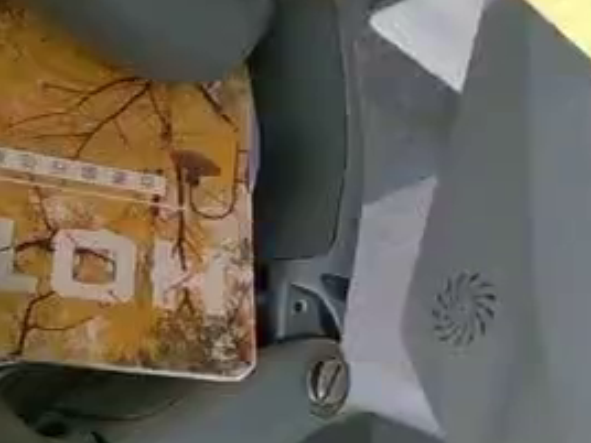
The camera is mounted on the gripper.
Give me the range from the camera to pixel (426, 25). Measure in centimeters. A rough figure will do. 149
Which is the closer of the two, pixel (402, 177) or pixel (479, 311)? pixel (479, 311)
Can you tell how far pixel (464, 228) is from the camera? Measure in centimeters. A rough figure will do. 126
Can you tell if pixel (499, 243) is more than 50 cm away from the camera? Yep.
